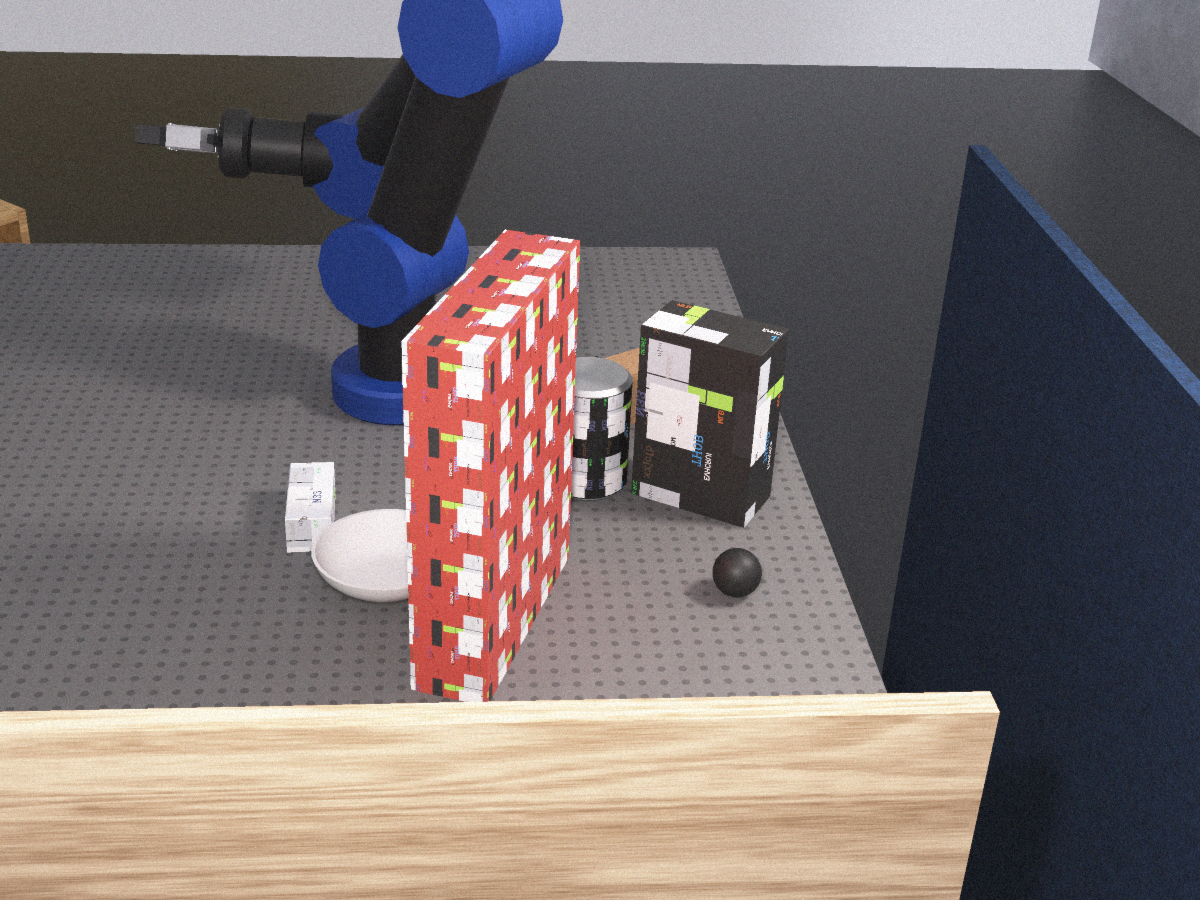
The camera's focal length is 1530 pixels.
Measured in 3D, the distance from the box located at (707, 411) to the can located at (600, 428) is 0.09 metres.
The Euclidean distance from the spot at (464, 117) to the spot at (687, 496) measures 0.38 metres.
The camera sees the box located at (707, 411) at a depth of 1.30 metres.
